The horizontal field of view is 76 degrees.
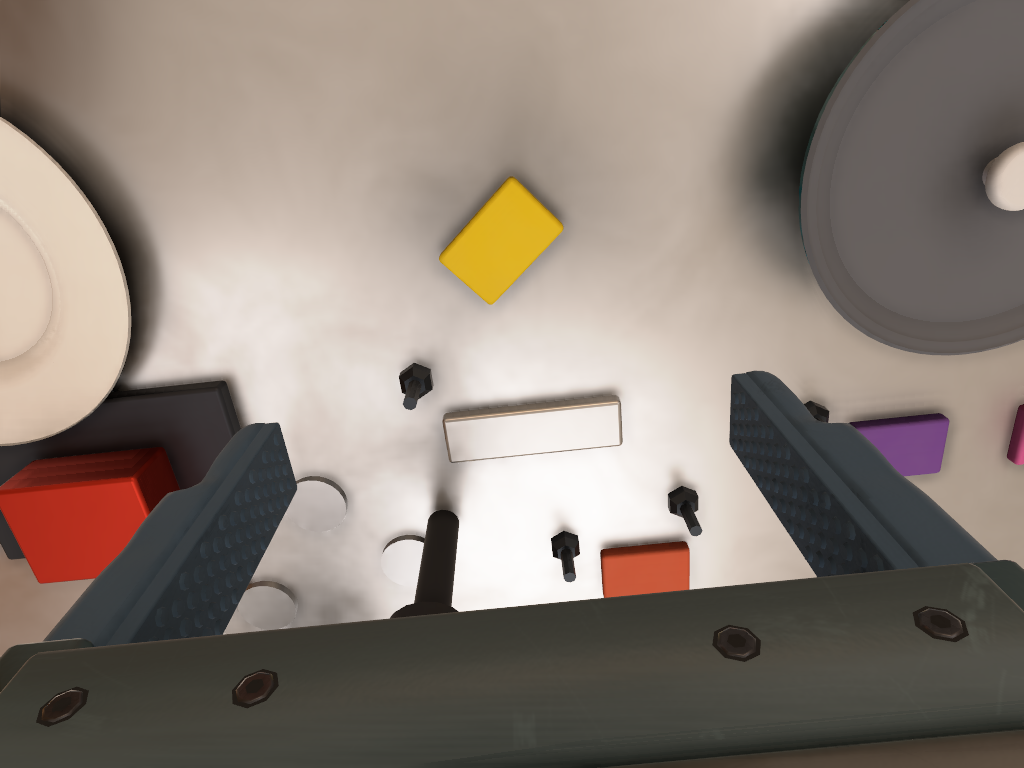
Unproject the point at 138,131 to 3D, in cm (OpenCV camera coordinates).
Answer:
(-14.4, -9.7, 25.1)

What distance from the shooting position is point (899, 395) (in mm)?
303

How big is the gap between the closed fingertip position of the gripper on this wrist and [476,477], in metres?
0.158

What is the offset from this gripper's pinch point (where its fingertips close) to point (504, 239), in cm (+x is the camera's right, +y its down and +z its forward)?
(-0.2, -7.1, 9.9)

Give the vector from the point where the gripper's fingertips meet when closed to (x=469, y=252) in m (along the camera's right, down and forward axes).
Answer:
(-0.016, -0.066, 0.101)

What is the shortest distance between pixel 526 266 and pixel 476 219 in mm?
28

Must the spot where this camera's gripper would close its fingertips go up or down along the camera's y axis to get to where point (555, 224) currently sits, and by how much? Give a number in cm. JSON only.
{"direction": "up", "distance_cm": 7.6}

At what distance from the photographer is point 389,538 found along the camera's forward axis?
13.04 inches

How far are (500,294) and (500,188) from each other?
0.043 meters

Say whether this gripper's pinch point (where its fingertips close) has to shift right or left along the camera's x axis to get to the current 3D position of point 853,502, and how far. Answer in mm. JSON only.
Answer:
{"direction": "right", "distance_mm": 57}

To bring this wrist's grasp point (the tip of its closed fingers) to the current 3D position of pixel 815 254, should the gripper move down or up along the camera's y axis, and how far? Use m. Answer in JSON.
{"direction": "up", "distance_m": 0.059}

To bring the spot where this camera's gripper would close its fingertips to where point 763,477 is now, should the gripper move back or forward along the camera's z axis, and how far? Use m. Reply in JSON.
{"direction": "back", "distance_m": 0.021}

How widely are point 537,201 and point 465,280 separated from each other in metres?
0.043

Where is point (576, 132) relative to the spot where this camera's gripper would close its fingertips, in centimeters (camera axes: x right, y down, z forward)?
(2.6, -11.0, 9.0)

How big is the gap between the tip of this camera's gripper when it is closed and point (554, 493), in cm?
16.5

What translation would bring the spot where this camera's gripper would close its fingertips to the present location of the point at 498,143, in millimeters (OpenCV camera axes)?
(-4, -107, 91)

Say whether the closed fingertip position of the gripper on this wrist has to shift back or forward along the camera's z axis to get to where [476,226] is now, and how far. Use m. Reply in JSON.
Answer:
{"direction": "forward", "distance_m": 0.096}

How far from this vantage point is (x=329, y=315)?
28.2cm

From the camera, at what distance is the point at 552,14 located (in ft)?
0.778

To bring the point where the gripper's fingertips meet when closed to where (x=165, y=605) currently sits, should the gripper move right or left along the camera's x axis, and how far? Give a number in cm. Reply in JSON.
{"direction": "left", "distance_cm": 5.5}
